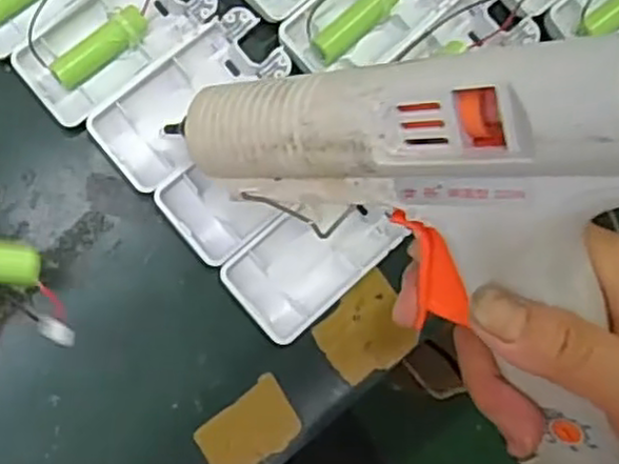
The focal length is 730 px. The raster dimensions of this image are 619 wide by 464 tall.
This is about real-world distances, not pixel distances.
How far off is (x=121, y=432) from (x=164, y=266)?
0.076 meters

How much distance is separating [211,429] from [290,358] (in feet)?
0.158

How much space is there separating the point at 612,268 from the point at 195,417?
0.594 feet

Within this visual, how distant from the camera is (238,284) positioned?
0.337 metres

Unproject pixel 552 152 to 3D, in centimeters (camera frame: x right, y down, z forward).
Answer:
(6.7, -2.3, 21.9)

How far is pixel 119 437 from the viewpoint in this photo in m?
0.325

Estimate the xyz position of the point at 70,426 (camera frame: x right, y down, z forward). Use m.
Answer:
(-0.107, 0.087, 0.323)

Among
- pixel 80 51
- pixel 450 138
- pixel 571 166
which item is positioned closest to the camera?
pixel 571 166

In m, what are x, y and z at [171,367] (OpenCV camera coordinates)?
(-0.063, 0.062, 0.333)

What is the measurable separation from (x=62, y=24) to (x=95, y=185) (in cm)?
7.7

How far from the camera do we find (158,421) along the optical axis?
329 mm

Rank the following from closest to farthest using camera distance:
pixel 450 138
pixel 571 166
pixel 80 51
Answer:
1. pixel 571 166
2. pixel 450 138
3. pixel 80 51

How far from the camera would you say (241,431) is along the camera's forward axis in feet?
1.110

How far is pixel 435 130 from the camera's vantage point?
0.243 metres

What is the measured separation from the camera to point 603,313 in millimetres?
263

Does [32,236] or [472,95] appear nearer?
[472,95]

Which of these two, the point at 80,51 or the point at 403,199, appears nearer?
the point at 403,199

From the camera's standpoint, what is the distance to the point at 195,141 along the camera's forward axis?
29.6 cm

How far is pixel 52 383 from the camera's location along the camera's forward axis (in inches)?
12.72

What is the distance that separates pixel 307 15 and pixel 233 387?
177 millimetres

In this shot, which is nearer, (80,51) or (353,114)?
(353,114)

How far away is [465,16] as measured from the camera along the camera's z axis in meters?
0.374
